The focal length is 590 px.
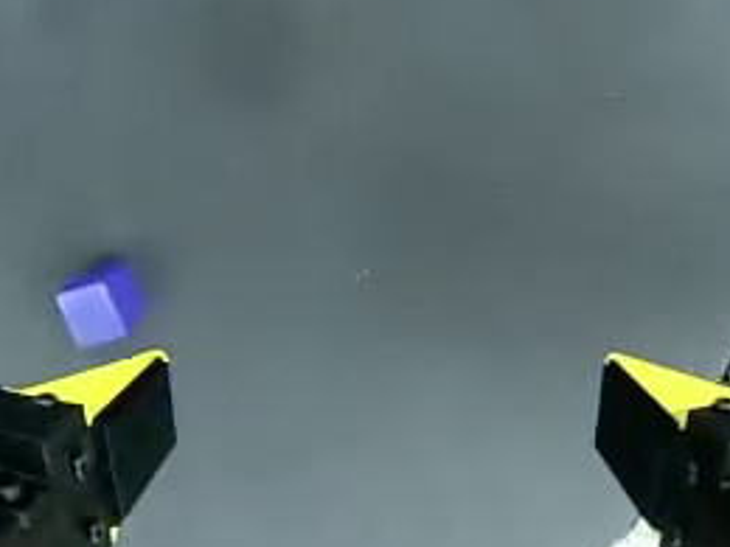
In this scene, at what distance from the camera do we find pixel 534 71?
0.253 m

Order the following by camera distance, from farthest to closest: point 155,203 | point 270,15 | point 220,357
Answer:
point 220,357
point 155,203
point 270,15

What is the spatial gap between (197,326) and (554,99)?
0.678 ft

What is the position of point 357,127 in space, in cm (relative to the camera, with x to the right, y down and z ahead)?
(-0.3, -6.5, 26.0)

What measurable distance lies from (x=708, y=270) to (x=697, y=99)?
0.316ft

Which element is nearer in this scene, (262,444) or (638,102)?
(638,102)

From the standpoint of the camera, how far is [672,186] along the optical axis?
27.4 centimetres

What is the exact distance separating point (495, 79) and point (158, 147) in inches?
6.29

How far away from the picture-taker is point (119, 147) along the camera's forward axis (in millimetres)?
259

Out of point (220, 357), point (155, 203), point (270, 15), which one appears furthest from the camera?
point (220, 357)

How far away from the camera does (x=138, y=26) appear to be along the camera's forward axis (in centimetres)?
24.1

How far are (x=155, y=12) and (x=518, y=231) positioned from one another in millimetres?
200

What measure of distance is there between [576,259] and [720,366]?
0.132m

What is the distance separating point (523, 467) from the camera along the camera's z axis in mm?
329

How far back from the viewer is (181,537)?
0.341 meters

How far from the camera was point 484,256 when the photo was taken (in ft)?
0.928

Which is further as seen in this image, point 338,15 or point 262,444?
point 262,444

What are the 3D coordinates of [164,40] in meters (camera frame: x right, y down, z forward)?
(-0.093, -0.103, 0.243)

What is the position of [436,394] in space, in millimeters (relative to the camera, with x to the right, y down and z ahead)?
(37, 65, 308)

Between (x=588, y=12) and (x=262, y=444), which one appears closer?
(x=588, y=12)

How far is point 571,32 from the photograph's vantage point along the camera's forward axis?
0.247 metres

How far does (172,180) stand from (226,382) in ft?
0.356

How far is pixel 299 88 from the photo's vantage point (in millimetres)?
253
